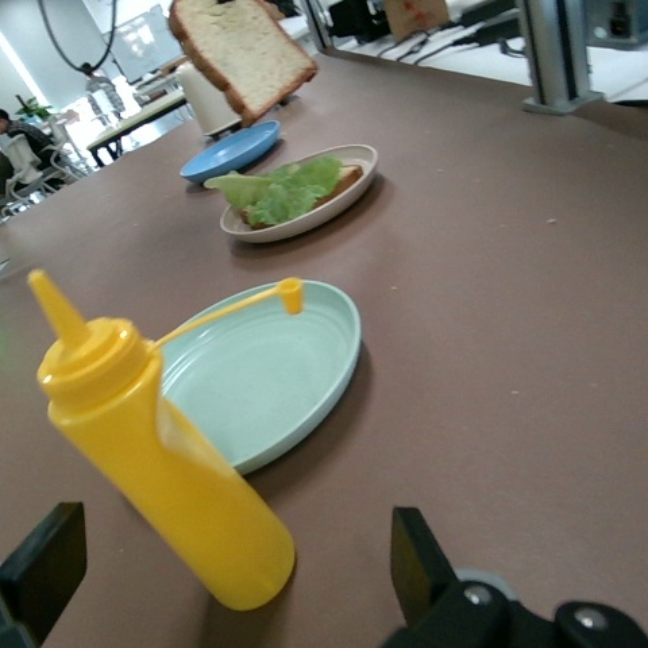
Prompt: Determine whether the yellow plastic squeeze bottle @ (101, 371) is positioned to the right of the gripper in the frame. (Y/N)
Response: N

Prompt: How far is it, along the gripper's heading, from the fingertips to the yellow plastic squeeze bottle @ (101, 371)?
Response: 17 mm

Prompt: Up or down in my own frame, to aim at the yellow plastic squeeze bottle @ (101, 371)?
Response: up

